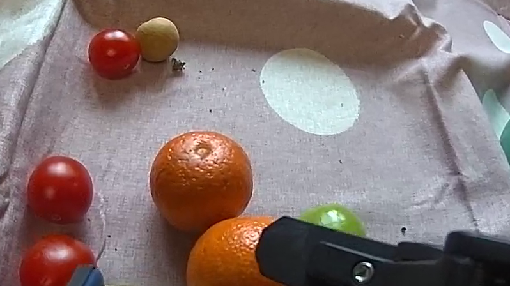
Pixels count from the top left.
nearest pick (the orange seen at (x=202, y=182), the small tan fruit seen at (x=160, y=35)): the orange
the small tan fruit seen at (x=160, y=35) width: 22 mm
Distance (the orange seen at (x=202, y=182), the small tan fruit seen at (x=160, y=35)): 103 mm
